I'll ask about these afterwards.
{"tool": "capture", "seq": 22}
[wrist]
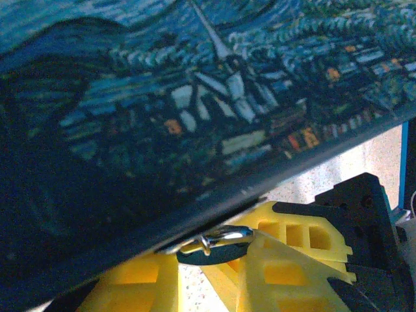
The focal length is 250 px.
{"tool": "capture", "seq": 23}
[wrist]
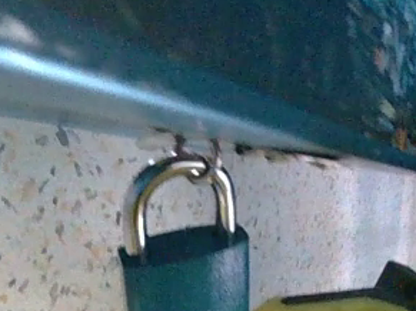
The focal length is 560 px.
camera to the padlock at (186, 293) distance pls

roughly 103 mm

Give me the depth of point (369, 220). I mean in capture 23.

roughly 355 mm

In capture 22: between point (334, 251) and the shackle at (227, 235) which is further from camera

point (334, 251)

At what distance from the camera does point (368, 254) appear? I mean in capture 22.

roughly 119 mm

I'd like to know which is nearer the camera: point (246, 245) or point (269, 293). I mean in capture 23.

point (246, 245)

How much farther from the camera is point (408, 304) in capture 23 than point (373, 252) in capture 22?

53 mm

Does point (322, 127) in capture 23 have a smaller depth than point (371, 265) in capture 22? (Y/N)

Y

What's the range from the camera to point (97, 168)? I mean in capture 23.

roughly 141 mm

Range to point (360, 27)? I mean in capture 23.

roughly 71 mm

